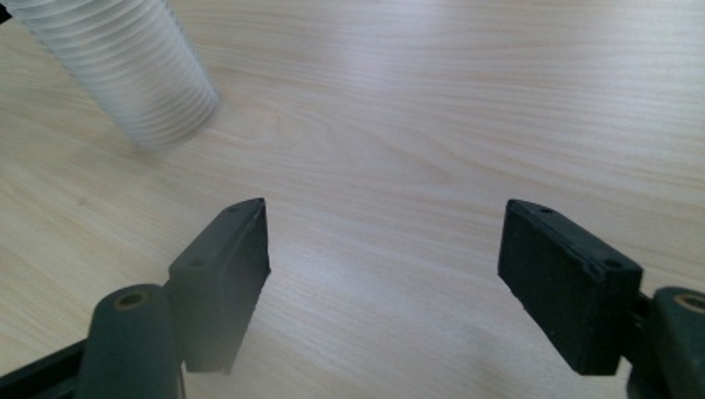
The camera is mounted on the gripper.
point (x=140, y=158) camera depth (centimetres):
24.1
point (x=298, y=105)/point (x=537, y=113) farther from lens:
point (x=298, y=105)
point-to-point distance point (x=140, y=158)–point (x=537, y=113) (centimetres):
24.8
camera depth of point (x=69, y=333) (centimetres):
17.1
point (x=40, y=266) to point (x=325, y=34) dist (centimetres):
24.6
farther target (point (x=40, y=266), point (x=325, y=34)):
point (x=325, y=34)
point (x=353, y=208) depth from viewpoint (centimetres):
18.3
